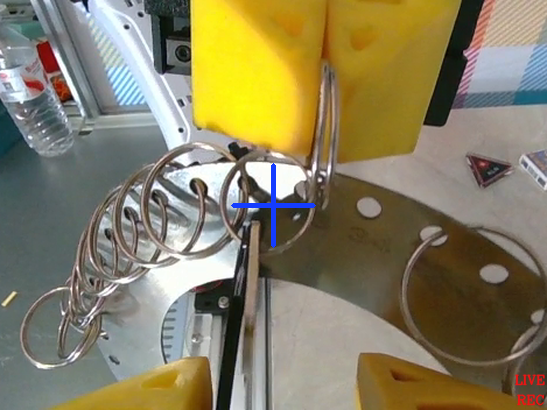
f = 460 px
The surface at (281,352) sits 0.484 m from the camera.
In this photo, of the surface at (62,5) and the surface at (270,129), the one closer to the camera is the surface at (270,129).
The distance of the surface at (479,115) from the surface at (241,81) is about 0.743 m.
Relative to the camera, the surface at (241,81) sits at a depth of 0.079 m.
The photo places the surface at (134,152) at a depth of 0.716 m.
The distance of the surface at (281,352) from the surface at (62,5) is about 0.571 m.
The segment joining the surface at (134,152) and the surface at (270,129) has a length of 0.677 m.
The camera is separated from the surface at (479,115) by 0.731 m.
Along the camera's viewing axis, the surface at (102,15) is 0.431 m out.
